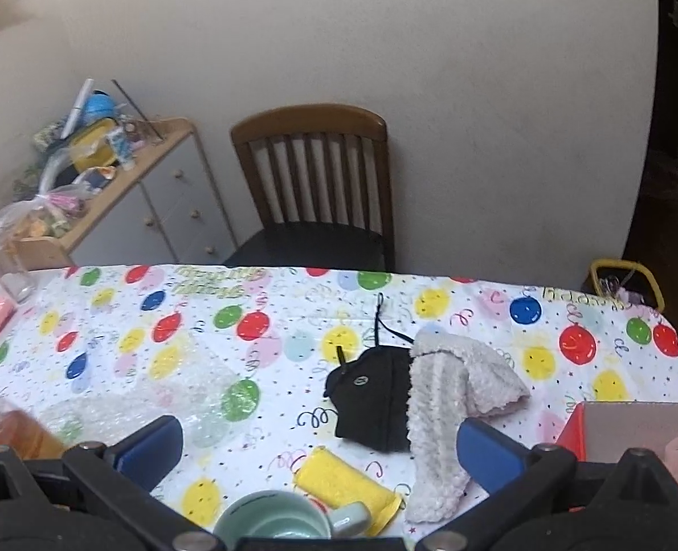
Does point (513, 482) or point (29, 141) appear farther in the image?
point (29, 141)

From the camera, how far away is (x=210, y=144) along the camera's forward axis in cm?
120.1

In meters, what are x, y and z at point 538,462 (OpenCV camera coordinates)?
(0.045, 0.040, 0.080)

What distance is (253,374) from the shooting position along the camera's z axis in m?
0.447

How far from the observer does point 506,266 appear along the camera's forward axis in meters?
1.283

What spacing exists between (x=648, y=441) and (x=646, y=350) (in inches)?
6.68

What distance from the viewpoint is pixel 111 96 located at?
109.9cm

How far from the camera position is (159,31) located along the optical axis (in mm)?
975

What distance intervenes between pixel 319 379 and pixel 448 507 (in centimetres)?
19.0

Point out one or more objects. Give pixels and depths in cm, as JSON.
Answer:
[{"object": "yellow cloth", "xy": [348, 484], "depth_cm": 32.1}, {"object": "black pouch", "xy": [377, 395], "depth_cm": 37.6}, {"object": "green mug", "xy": [274, 518], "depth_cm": 28.3}, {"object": "cluttered sideboard", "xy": [103, 184], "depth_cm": 92.5}, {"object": "red box", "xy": [574, 435], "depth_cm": 23.8}, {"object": "balloon-print tablecloth", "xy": [274, 327], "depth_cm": 49.5}]

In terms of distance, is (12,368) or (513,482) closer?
(513,482)

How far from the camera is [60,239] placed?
0.745m

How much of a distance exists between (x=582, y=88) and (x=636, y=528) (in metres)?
1.126

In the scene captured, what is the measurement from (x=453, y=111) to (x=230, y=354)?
0.852m

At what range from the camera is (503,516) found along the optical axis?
6.0 centimetres

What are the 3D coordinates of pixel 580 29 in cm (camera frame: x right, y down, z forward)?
(57.8, -60.9, 77.3)

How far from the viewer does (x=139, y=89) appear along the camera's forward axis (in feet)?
3.616

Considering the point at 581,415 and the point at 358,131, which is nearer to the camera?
the point at 581,415
